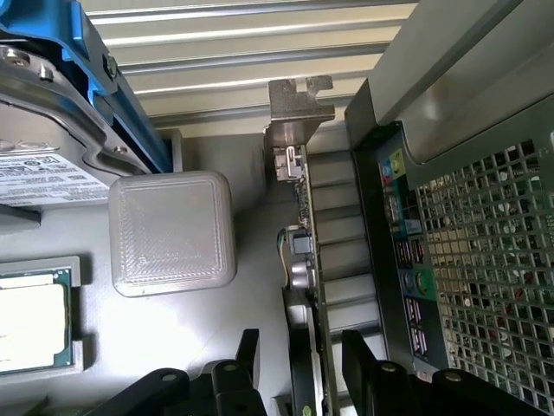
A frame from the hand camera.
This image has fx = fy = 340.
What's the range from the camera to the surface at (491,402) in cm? ~8.2 centimetres
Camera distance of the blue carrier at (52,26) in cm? ~7.4 centimetres
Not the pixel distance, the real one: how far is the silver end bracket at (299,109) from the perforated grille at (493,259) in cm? ~9.7 centimetres
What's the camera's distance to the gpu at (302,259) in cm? ~14.2 centimetres
